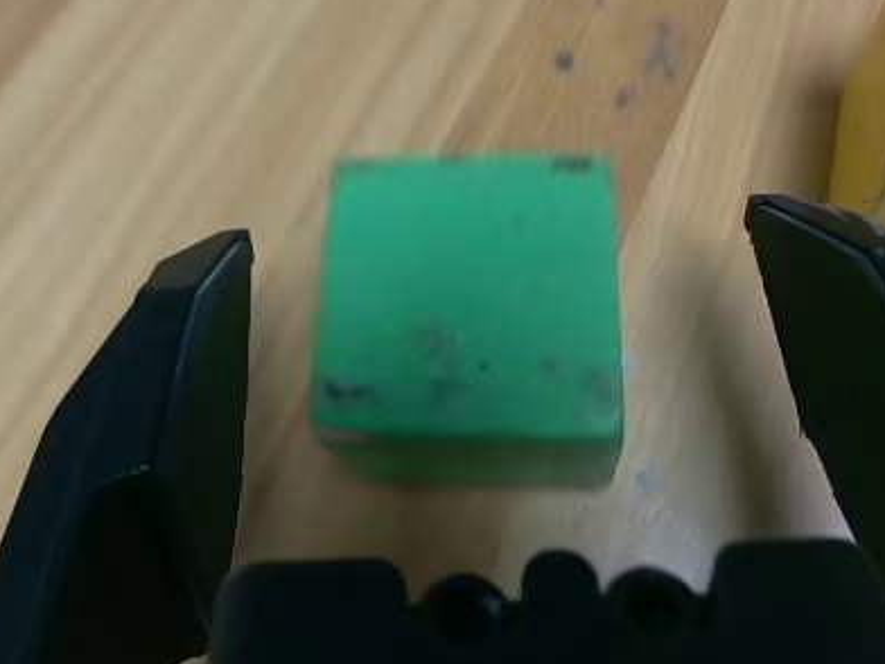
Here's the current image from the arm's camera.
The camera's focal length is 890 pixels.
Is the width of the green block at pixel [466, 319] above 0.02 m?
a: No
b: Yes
b: Yes
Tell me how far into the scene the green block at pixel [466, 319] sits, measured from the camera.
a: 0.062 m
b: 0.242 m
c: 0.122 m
c: 0.122 m
